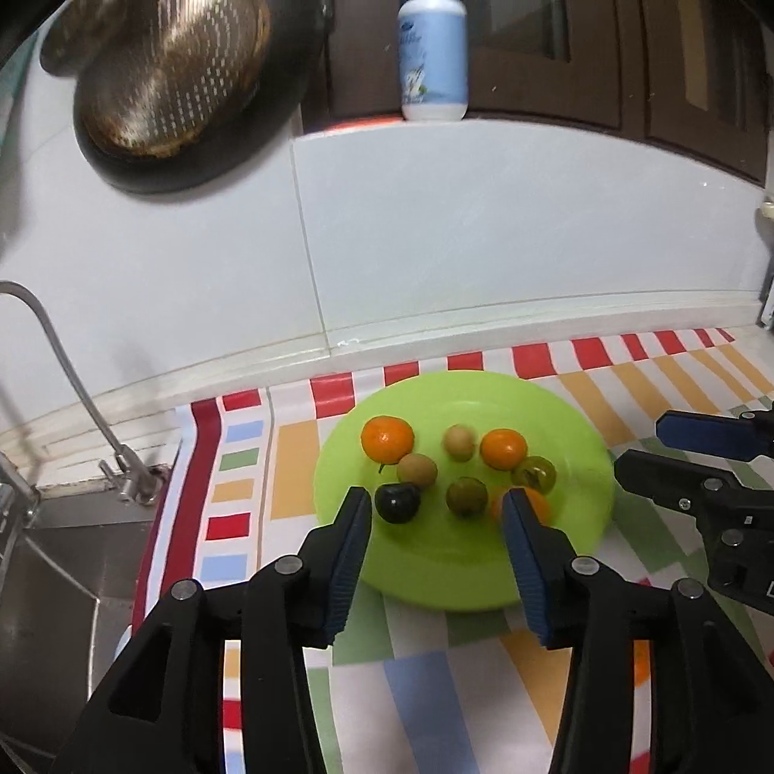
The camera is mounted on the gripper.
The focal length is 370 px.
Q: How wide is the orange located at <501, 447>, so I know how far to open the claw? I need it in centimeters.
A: 3.4
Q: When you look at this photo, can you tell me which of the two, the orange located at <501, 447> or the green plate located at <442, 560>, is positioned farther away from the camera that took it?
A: orange
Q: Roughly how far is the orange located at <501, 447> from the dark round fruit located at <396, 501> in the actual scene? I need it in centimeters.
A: 8.4
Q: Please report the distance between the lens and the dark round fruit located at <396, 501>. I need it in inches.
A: 9.0
